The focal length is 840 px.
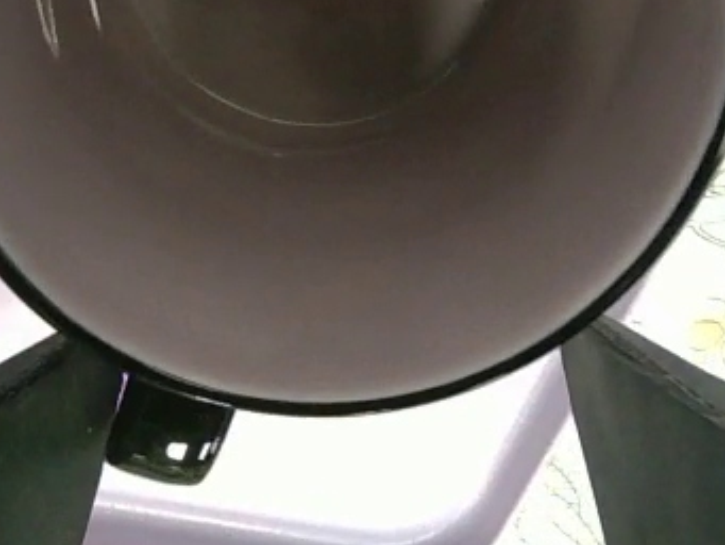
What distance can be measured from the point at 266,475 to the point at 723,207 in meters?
0.141

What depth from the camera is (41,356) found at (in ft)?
0.394

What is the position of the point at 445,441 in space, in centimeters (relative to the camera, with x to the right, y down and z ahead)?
(2.3, 4.7, 23.5)

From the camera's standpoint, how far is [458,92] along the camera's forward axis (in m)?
0.148

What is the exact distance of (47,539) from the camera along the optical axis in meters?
0.115

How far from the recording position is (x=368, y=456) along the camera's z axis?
236mm

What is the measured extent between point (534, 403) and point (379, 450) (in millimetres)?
45

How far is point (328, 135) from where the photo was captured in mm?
159

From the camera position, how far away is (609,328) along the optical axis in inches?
5.31

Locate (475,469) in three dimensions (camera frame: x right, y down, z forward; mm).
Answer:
(32, 56, 242)

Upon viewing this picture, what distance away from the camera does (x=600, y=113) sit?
0.106m

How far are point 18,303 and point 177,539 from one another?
0.288 feet

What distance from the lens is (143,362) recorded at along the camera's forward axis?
9.9cm

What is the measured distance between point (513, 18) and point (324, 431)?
0.129 m

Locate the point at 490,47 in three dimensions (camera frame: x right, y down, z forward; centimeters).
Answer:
(2.2, -4.0, 14.6)

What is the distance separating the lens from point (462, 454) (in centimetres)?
23.9

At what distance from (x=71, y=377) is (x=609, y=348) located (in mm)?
82
